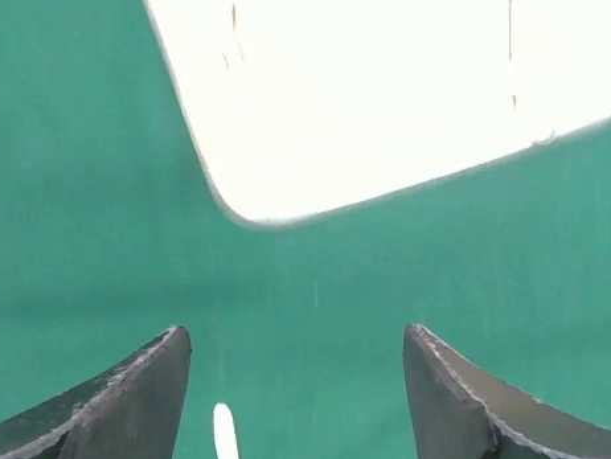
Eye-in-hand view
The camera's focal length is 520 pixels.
Tell me the distance from the camera to the surface at (89, 220). Reply in plain English.
It's roughly 11.6 inches from the lens.
Tell me if the surface at (366, 221) is beyond 7 inches from the camera. (yes/no)
Yes.
Where along the depth axis is the surface at (91, 221), counting from the camera? Reply in plain English.
Close to 11.6 inches.
How much distance separates the camera from the surface at (566, 65)? Reply in plain English.
10.8 inches, roughly.
Range to the surface at (184, 220)? Reply in plain English.
11.6 inches, roughly.
What distance is the surface at (135, 314) from the camera at? Reply in plain English.
Estimated at 11.9 inches.
Say the depth of the surface at (603, 95). Reply in plain English.
It's 10.9 inches away.
